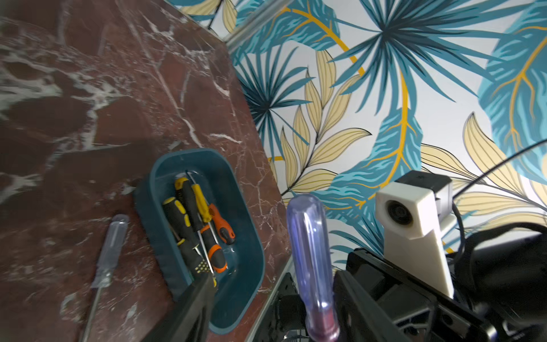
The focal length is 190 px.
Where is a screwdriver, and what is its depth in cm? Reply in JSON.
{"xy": [225, 230], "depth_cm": 36.5}
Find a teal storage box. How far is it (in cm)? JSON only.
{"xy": [240, 280], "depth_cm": 35.7}
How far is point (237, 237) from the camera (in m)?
0.389
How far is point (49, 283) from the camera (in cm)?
18.1
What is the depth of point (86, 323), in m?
0.192
